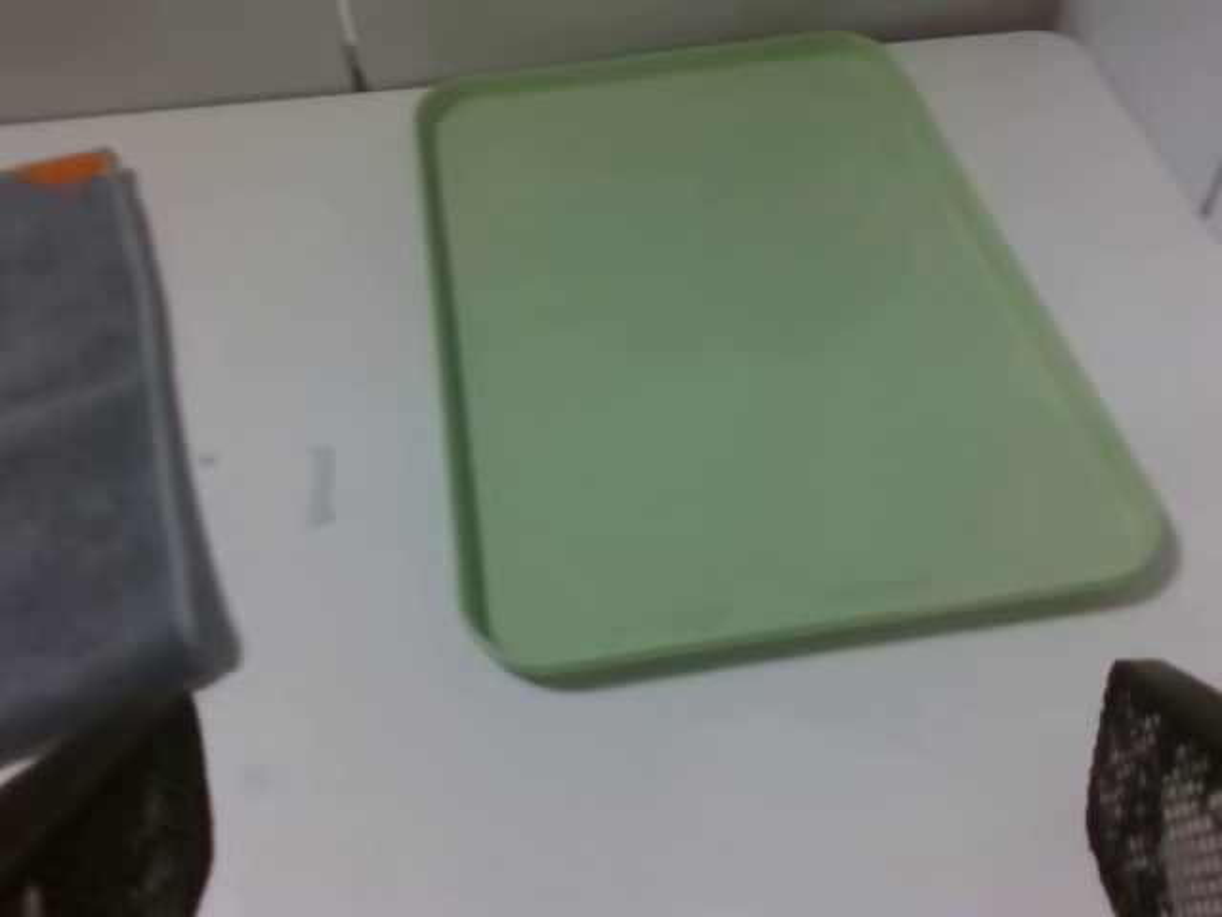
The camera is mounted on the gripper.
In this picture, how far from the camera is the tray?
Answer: approx. 19.8 inches
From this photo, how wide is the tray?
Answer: approx. 10.0 inches
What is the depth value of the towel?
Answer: approx. 18.5 inches
